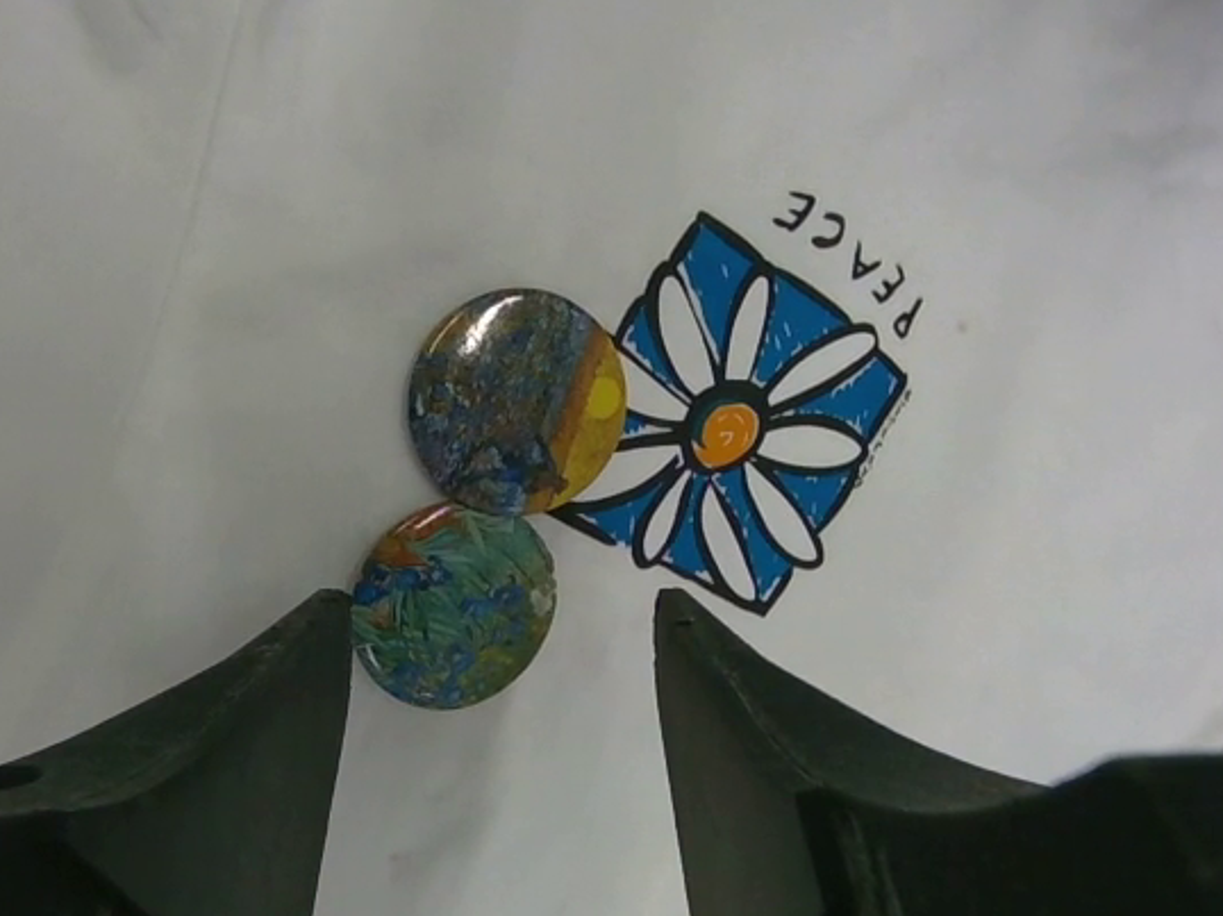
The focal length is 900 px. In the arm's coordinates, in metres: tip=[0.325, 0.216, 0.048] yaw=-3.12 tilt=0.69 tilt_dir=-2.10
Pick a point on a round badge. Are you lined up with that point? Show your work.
Round badge: pixel (453, 605)
Where the gripper would land if it went straight down: (444, 553)
Error right in the image ≈ 0.001 m
Error up in the image ≈ -0.011 m
Image right, in the arm's axes = (cos(yaw), sin(yaw)) = (cos(-3.12), sin(-3.12)) = (-1.000, -0.022)
Image up, in the arm's axes = (-sin(yaw), cos(yaw)) = (0.022, -1.000)
Move = error right × image right + error up × image up = 0.001 × (-1.000, -0.022) + (-0.011) × (0.022, -1.000) = (-0.001, 0.011) m
Target = tip + move = (0.325, 0.216) + (-0.001, 0.011) = (0.324, 0.227) m
Distance to move = √((-0.001)² + 0.011²) = 0.011 m
Lined up (within 0.02 m)? 0.011 < 0.02, so yes
